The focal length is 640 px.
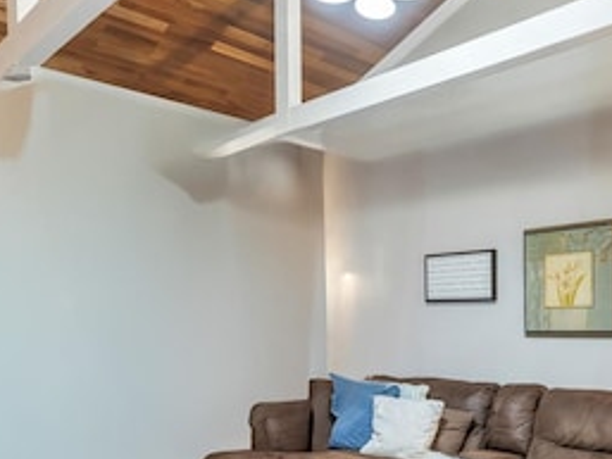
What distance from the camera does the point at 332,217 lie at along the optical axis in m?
5.58

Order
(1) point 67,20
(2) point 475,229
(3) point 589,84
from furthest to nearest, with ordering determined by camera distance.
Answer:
(2) point 475,229 → (3) point 589,84 → (1) point 67,20

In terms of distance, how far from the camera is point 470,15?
173 inches

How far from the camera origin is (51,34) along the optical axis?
293cm

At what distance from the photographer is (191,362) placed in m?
4.86

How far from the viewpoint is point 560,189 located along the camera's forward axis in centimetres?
368

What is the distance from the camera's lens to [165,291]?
4.79 metres

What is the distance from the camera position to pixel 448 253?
4.36 meters

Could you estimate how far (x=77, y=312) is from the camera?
441 centimetres

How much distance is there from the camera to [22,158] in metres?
4.32

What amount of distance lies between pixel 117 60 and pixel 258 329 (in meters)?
2.14

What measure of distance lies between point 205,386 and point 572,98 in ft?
10.8

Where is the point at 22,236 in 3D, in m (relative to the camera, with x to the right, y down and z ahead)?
(-1.62, 0.07, 4.27)

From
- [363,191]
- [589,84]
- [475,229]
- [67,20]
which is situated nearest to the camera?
[67,20]

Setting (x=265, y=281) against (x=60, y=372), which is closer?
(x=60, y=372)

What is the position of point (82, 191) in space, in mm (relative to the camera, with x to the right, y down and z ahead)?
(-1361, -216, 4518)

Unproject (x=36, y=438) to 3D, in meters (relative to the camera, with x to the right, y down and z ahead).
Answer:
(-1.56, 1.29, 4.19)

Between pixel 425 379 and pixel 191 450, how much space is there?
182 cm

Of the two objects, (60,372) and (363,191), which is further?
(363,191)

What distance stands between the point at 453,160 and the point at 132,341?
2.52 m

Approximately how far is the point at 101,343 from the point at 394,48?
2.91 m

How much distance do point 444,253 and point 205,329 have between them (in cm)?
187
